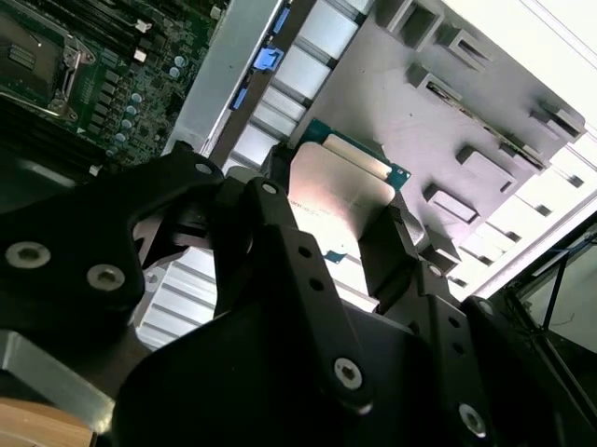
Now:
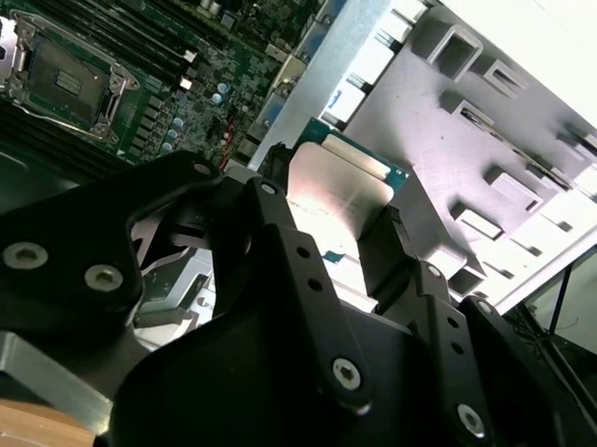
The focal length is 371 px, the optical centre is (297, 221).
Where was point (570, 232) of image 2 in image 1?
[549, 216]
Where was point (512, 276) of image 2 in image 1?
[491, 262]
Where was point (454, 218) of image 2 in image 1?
[427, 200]
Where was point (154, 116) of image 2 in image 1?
[112, 92]
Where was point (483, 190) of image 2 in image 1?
[456, 170]
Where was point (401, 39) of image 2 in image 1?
[364, 10]
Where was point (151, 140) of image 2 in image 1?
[111, 117]
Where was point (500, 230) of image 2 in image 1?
[475, 213]
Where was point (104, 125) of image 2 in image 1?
[61, 101]
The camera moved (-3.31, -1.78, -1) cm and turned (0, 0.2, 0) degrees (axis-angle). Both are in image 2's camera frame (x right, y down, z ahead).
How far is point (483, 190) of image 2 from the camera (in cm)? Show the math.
Match in image 1: (456, 170)
Lens distortion: small
Without the rotation = (456, 170) rotated by (0, -0.2, 0) degrees = (454, 170)
Parallax in x = 454 - 483 = -29 px
Pixels from centre = 454 - 297 = 157 px
Depth = (focal length × move right - pixels from centre × move ahead) / parallax = (371 × (-3.31) - 157 × (-1)) / (-29) = (-1228.01 - (-157)) / (-29) = -1071.01 / (-29) = 36.9 cm
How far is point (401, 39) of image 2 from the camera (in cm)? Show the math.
Match in image 1: (364, 10)
Lens distortion: small
Without the rotation = (364, 10) rotated by (0, -0.2, 0) degrees = (363, 10)
Parallax in x = 363 - 401 = -38 px
Pixels from centre = 363 - 297 = 66 px
Depth = (focal length × move right - pixels from centre × move ahead) / parallax = (371 × (-3.31) - 66 × (-1)) / (-38) = (-1228.01 - (-66)) / (-38) = -1162.01 / (-38) = 30.6 cm
